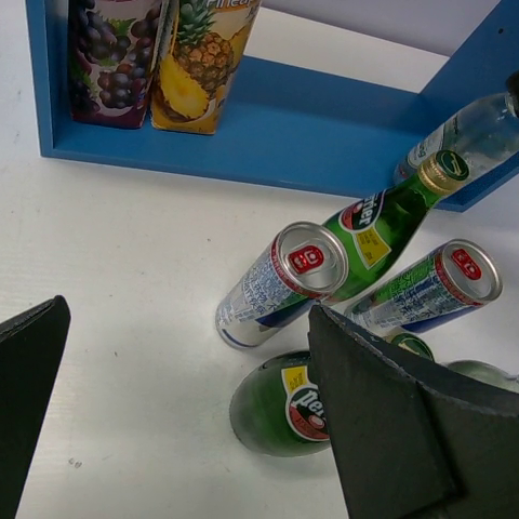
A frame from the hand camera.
Prompt: right shift needed to reach the can at [300, 269]? Yes or no?
Response: Yes

Prompt: Relative to my fingertips, how far to the side is the green bottle at [374, 229]?
Response: 13.0 cm to the right

Prompt: Distance the end effector must still advance to come level with the green bottle at [374, 229]?
Response: 13.7 cm

Prompt: How far should I advance the hand so its fingertips are level with the pineapple juice carton at [207, 32]?
Response: 28.4 cm

Prompt: If we only count the gripper's forward direction, how far is the can at [300, 269] from the fingertips?
Response: 8.5 cm

